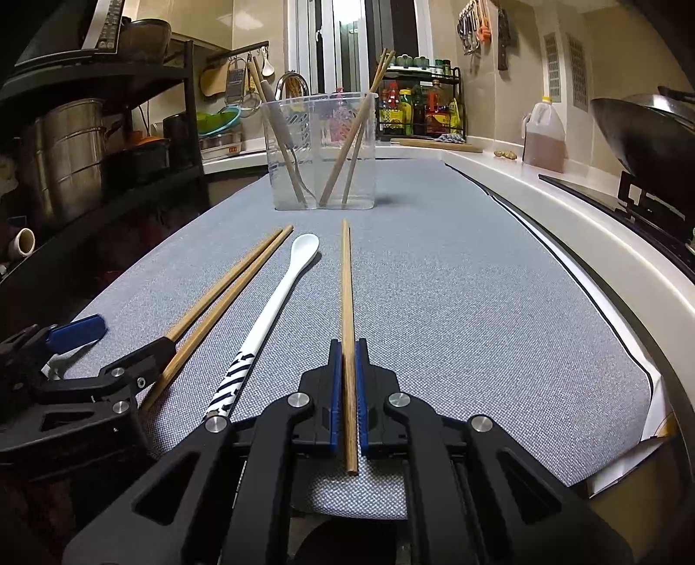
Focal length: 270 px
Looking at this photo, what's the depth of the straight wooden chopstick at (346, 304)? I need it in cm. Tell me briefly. The camera is separated from the straight wooden chopstick at (346, 304) by 16.3 centimeters.
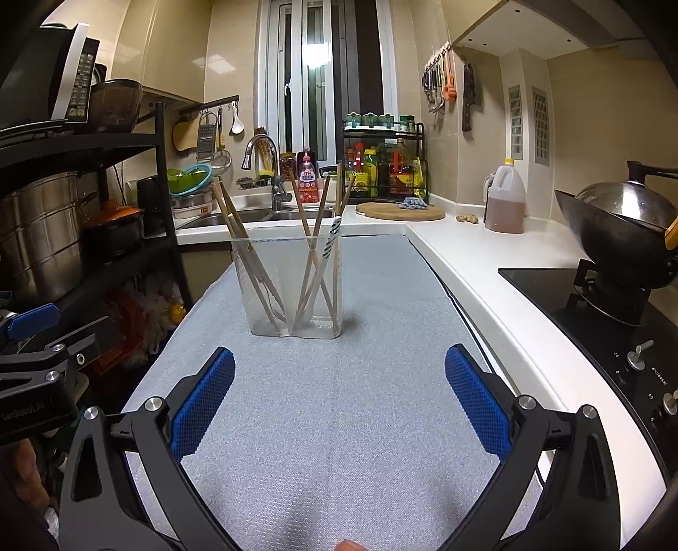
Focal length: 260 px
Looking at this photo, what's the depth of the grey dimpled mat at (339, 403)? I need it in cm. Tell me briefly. The camera is separated from the grey dimpled mat at (339, 403) by 26.0 centimeters.
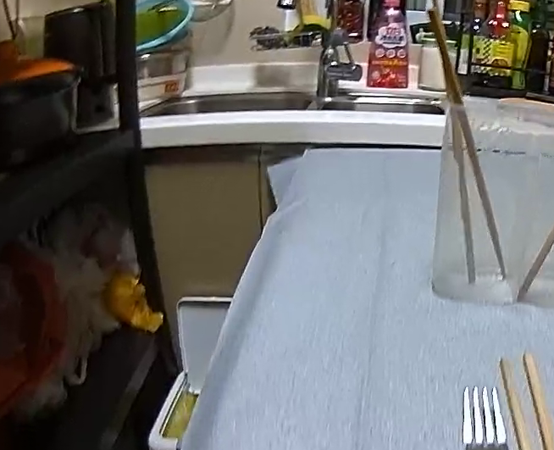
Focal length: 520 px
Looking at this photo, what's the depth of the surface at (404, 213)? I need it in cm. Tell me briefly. The camera is separated from the surface at (404, 213) by 56.2 centimeters.
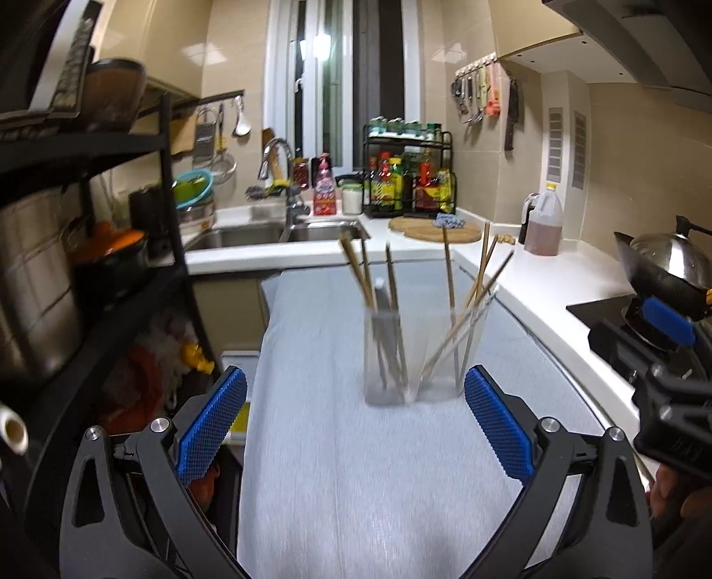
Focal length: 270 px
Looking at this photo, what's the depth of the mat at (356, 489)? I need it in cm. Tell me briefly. The camera is separated from the mat at (356, 489) by 23.3 centimeters.
